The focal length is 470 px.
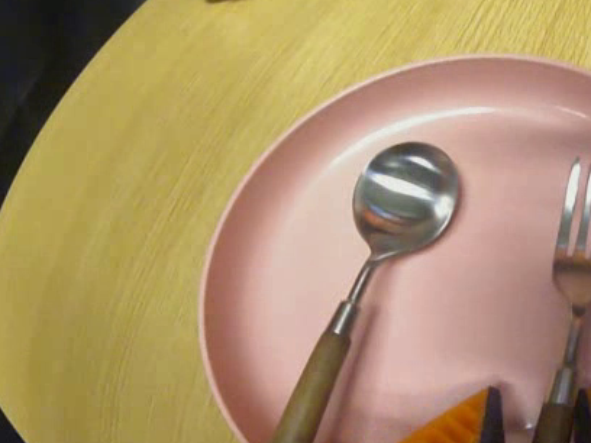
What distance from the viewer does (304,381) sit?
0.16 metres

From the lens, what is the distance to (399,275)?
18.5 cm

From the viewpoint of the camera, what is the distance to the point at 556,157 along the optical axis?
0.17 meters

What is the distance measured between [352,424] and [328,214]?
0.330 ft

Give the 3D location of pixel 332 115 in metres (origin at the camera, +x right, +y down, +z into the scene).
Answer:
(0.014, -0.053, 0.209)

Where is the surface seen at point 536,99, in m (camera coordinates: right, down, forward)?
(0.098, -0.061, 0.175)

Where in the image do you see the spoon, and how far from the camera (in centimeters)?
[368,272], 18.2 centimeters

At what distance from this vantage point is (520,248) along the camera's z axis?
0.16 meters

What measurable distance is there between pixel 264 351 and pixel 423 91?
0.476ft

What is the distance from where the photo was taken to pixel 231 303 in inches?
8.10

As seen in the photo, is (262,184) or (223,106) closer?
(262,184)

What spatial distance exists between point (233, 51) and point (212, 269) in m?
0.20

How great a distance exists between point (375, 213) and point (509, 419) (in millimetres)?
104

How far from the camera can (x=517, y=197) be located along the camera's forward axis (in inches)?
6.71

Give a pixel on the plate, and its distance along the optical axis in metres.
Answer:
[485, 245], 0.171 metres

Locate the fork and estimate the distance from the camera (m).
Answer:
[577, 303], 0.139 m

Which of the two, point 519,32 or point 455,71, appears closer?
point 455,71

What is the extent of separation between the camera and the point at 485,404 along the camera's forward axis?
0.417ft

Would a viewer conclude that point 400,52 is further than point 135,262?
No

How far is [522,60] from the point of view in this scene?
16.9 centimetres
